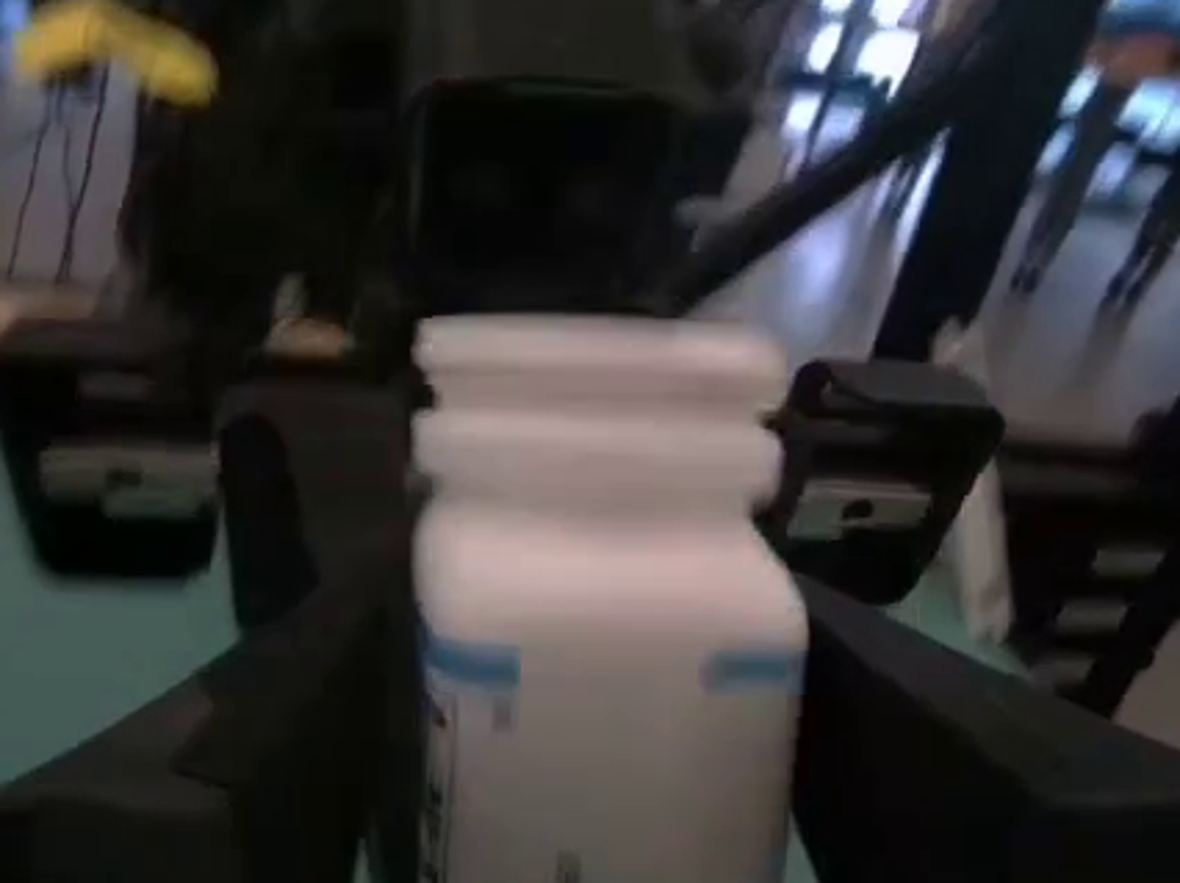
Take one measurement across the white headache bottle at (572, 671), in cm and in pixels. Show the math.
Real size ≈ 3.2 cm
Edge pixels: (425, 671), (799, 671)
Size in pixels = 799 - 425 = 374 px
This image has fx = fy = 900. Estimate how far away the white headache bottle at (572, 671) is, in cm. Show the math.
Distance from the camera = focal length · real size / size in pixels = 900 · 3.2 / 374 = 7.7 cm
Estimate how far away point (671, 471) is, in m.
0.083
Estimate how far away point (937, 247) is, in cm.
44.8
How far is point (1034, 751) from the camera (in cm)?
6.1
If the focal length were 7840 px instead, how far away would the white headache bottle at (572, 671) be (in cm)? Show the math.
Distance from the camera = focal length · real size / size in pixels = 7840 · 3.2 / 374 = 67.1 cm
